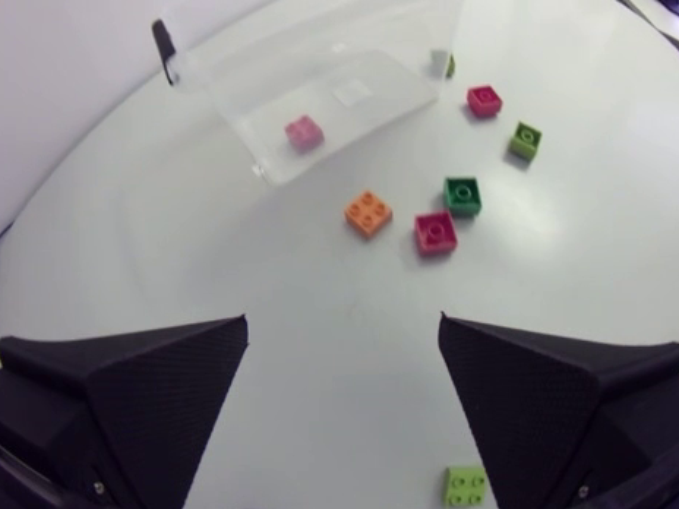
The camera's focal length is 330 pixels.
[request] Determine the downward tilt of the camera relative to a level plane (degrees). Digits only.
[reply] 67
